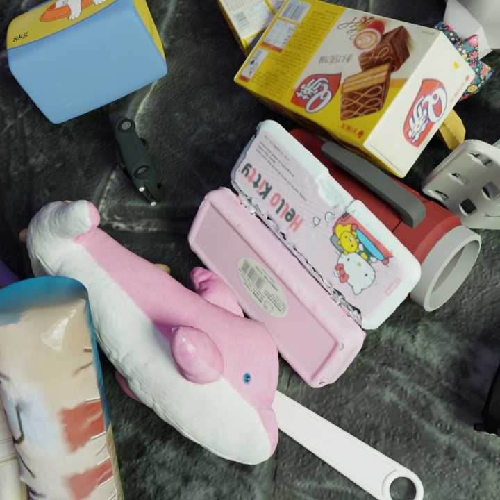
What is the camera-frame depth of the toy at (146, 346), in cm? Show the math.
Opposite edges: (22, 232), (276, 420)
True span across the line of sight ≈ 25.9 cm
Apparent span = √((276 − 22)² + (420 − 232)²) = 316 px
Focal length ≈ 640 px
Depth = focal length × true span / apparent span = 640 × 25.9 / 316 = 52.5 cm
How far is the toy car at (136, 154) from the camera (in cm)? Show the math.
Opposite edges: (119, 115), (151, 204)
True span across the line of sight ≈ 10.3 cm
Apparent span = √((151 − 119)² + (204 − 115)²) = 95 px
Depth = focal length × true span / apparent span = 640 × 10.3 / 95 = 69.4 cm
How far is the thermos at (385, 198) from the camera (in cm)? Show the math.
Opposite edges: (290, 130), (463, 282)
True span across the line of sight ≈ 20.4 cm
Apparent span = √((463 − 290)² + (282 − 130)²) = 230 px
Depth = focal length × true span / apparent span = 640 × 20.4 / 230 = 56.8 cm
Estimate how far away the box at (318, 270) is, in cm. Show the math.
Opposite edges: (207, 194), (361, 348)
True span across the line of sight ≈ 18.7 cm
Apparent span = √((361 − 207)² + (348 − 194)²) = 218 px
Depth = focal length × true span / apparent span = 640 × 18.7 / 218 = 54.9 cm
